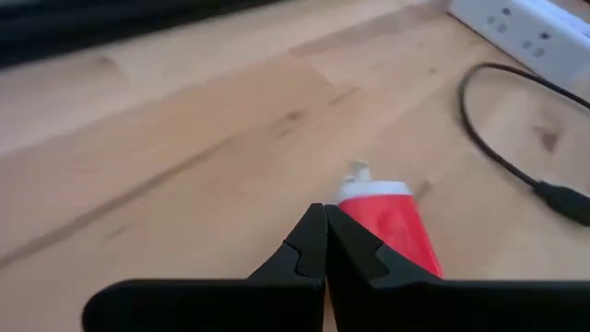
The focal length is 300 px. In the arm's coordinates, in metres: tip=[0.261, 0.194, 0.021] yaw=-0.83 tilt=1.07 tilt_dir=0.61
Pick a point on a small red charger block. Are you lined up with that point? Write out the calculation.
Small red charger block: pixel (392, 230)
Spot straight below the gripper: (308, 248)
Gap right in the picture: about 0.022 m
Gap up in the picture: about -0.004 m
Picture right, in the arm's axes = (cos(yaw), sin(yaw)) = (cos(-0.83), sin(-0.83)) = (0.675, -0.738)
Picture up, in the arm's axes = (-sin(yaw), cos(yaw)) = (0.738, 0.675)
Move = gap right * picture right + gap up * picture up = 0.022 * (0.675, -0.738) + (-0.004) * (0.738, 0.675) = (0.012, -0.019) m
Target = tip + move = (0.261, 0.194) + (0.012, -0.019) = (0.273, 0.175) m
Distance to move = sqrt(0.012^2 + (-0.019)^2) = 0.022 m
Lined up (within 0.02 m)? 0.022 >= 0.02, so no
